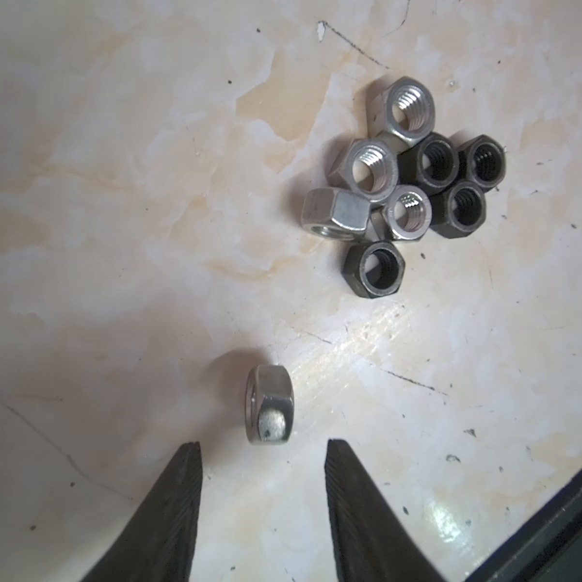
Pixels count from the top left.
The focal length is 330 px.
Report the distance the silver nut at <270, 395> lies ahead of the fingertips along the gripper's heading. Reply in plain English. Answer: The forward offset of the silver nut at <270, 395> from the gripper's fingertips along the approach axis is 0.7 in.
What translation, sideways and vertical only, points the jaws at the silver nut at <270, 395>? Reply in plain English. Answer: The alignment correction needed for the silver nut at <270, 395> in the gripper frame is 0.2 in to the right and 0.3 in up.
